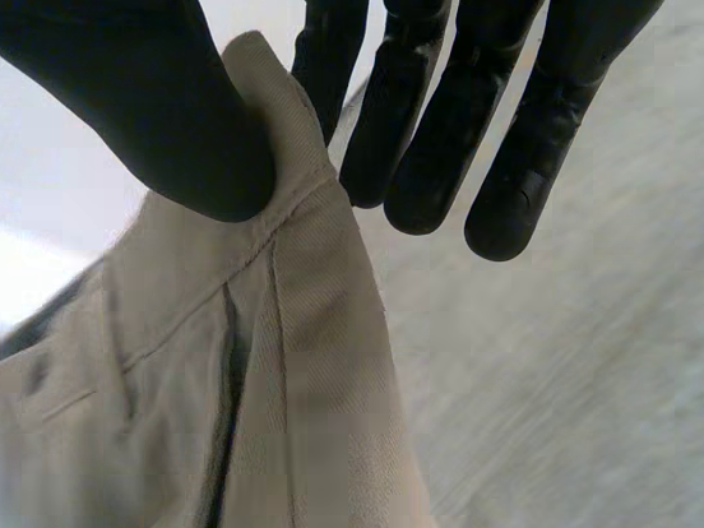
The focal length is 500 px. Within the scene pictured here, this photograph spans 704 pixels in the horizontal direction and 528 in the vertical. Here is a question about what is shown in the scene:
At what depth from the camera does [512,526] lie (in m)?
0.595

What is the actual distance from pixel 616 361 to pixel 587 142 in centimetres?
29.8

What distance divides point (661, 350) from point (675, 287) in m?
0.075

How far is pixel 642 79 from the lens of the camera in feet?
2.202

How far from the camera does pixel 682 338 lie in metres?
0.568

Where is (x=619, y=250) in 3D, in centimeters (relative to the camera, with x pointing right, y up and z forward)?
(33.2, 1.7, 62.6)

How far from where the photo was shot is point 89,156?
2.177 ft

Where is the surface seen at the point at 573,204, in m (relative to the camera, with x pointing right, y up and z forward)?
(0.294, 0.079, 0.668)

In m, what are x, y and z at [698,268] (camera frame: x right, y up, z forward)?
(0.399, -0.005, 0.581)

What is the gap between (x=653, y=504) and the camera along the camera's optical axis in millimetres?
539

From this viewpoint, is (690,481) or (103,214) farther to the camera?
(103,214)

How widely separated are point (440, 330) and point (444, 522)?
9.38 inches

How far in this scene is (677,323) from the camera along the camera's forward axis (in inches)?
22.66

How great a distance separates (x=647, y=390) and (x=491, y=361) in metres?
0.176

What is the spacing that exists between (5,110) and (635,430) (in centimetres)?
81.2

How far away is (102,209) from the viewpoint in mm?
717

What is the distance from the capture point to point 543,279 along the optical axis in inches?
25.92

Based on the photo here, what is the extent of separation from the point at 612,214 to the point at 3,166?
0.769m

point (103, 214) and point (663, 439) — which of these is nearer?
point (663, 439)

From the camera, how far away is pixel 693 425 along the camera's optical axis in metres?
0.542
